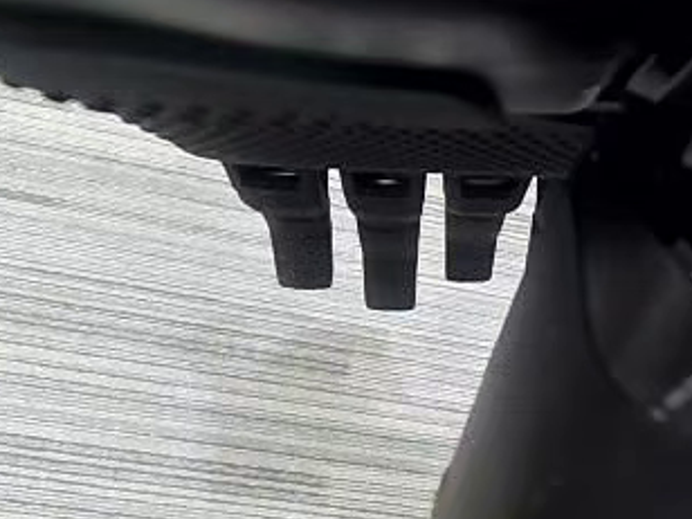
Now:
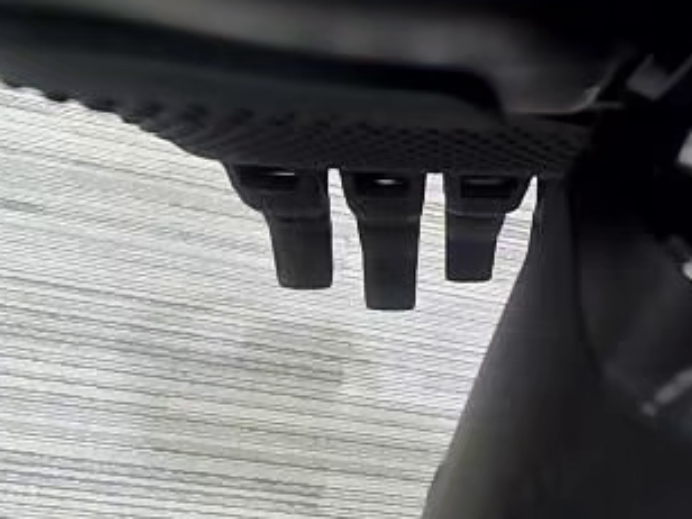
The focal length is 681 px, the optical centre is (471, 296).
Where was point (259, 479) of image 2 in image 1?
[263, 468]
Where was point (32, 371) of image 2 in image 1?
[45, 360]
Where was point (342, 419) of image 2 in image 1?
[346, 410]
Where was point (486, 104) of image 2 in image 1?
on the gripper
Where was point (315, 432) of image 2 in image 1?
[319, 423]
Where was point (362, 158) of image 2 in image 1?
on the gripper
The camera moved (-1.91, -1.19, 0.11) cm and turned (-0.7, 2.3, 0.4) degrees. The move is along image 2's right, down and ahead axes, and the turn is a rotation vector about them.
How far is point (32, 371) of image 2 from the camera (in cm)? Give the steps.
In image 1: (45, 360)
Lens distortion: small
Without the rotation = (45, 360) rotated by (0.7, -2.3, -0.4) degrees = (7, 356)
Parallax in x = 7 − 32 = -25 px
Pixels from centre = 7 − 471 = -464 px
Depth = (focal length × move right − pixels from centre × move ahead) ÷ parallax = (681 × (-1.91) − (-464) × 0.11) ÷ (-25) = (-1300.71 − (-51.04)) ÷ (-25) = -1249.67 ÷ (-25) = 50.0 cm
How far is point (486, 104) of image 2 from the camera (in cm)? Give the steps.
In image 1: it moves with the camera, so can't triangulate
Depth by eye ≈ 7.0 cm
